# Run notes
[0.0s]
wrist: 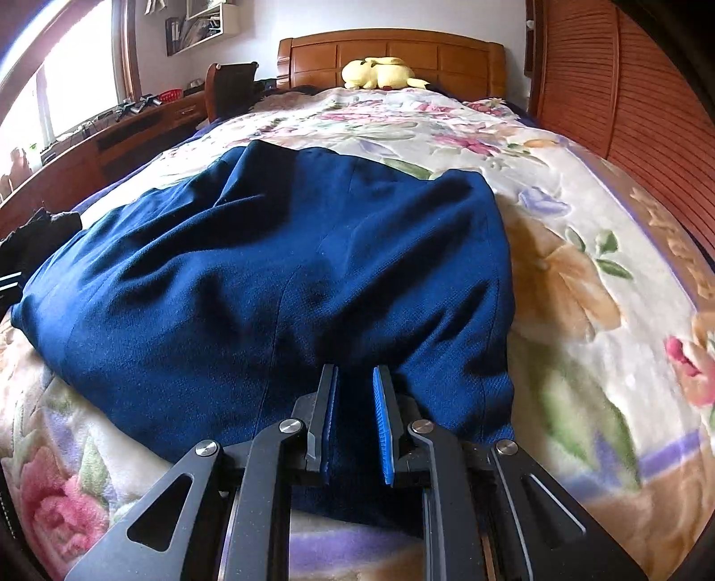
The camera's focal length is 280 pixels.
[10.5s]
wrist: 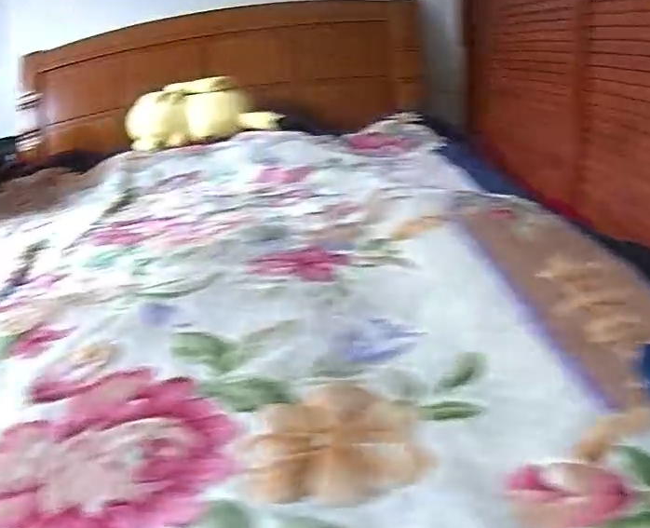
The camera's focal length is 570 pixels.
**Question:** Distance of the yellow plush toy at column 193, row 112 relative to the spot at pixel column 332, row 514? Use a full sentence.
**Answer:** Measured point to point, the spot at pixel column 332, row 514 and the yellow plush toy at column 193, row 112 are 63.1 inches apart.

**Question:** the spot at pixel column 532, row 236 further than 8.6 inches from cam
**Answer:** Yep

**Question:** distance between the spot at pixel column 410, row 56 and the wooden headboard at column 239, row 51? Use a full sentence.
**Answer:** The distance separating the spot at pixel column 410, row 56 and the wooden headboard at column 239, row 51 is roughly 23.1 inches.

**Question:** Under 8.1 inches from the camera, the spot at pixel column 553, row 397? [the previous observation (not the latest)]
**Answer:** Yep

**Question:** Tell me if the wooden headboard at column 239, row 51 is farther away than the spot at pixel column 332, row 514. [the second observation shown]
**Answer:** Yep

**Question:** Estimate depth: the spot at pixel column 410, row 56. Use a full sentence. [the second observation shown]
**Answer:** Measured from the camera, the spot at pixel column 410, row 56 is 77.7 inches away.

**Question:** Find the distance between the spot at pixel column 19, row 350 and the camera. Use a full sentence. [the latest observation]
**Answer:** The picture puts the spot at pixel column 19, row 350 at a depth of 18.8 inches.

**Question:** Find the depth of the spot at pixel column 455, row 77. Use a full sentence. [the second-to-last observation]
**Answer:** The camera is separated from the spot at pixel column 455, row 77 by 44.9 inches.

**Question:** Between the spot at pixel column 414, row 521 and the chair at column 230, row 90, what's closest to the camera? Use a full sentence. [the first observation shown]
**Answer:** Between the spot at pixel column 414, row 521 and the chair at column 230, row 90, the one that comes first in depth is the spot at pixel column 414, row 521.

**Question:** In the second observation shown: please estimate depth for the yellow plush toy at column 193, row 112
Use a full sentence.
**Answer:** The yellow plush toy at column 193, row 112 lies at roughly 66.7 inches from the camera.

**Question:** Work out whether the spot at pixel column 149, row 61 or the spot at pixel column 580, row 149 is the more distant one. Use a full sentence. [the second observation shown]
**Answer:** Between the spot at pixel column 149, row 61 and the spot at pixel column 580, row 149, the one lying at greater depth is the spot at pixel column 149, row 61.

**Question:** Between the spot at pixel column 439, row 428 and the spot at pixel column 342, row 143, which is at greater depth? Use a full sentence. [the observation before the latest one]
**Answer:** Between the spot at pixel column 342, row 143 and the spot at pixel column 439, row 428, the one that lies farther from the camera is the spot at pixel column 342, row 143.

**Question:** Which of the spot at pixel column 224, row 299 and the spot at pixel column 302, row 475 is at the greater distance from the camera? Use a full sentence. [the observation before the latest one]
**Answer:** Between the spot at pixel column 224, row 299 and the spot at pixel column 302, row 475, the greater distance from the camera belongs to the spot at pixel column 224, row 299.

